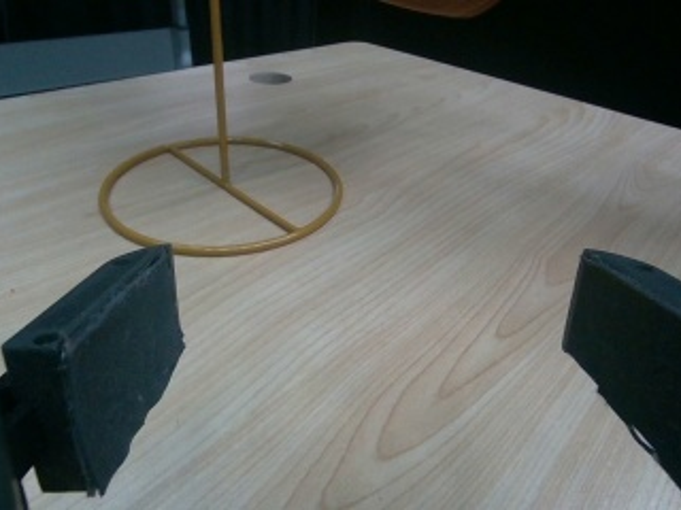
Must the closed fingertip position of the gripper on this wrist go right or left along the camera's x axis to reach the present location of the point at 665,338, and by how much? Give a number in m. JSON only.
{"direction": "right", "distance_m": 0.043}

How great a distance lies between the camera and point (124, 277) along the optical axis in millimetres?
79

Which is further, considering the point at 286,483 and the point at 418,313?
the point at 418,313

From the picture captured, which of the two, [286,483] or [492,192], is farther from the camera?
[492,192]

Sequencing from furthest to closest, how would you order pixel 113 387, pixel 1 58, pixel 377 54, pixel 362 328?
pixel 1 58
pixel 377 54
pixel 362 328
pixel 113 387

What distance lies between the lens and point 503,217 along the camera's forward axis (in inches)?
12.52

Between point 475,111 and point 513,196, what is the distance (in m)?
0.189

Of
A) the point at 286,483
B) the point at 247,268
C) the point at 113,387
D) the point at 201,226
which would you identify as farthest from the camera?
the point at 201,226

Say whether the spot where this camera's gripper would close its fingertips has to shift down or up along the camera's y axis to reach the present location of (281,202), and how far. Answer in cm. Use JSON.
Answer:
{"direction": "up", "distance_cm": 4.3}

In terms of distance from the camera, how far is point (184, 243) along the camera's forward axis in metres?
0.265

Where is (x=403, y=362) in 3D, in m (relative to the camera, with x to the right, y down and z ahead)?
(0.028, 0.048, 0.206)

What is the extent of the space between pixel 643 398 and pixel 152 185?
0.308 meters

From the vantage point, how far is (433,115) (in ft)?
1.559

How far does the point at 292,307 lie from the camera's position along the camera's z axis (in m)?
0.230

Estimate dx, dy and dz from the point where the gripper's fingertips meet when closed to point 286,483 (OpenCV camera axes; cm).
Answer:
(-2.6, 7.1, 4.4)

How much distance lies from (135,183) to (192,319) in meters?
0.146

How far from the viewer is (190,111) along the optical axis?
0.439 m

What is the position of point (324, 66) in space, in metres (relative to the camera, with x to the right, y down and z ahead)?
(-0.021, -0.242, 0.594)

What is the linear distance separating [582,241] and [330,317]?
18.1 centimetres

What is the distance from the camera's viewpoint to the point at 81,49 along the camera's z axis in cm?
153.6

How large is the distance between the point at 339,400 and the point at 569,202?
0.249 meters

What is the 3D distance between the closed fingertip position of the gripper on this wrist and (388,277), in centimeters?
14.3

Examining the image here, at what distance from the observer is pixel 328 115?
0.454m

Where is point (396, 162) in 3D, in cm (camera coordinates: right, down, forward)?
(4.6, -7.5, 37.8)

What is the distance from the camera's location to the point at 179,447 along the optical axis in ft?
0.542

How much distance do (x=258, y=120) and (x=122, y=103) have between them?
5.44 inches

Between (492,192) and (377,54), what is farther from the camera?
(377,54)
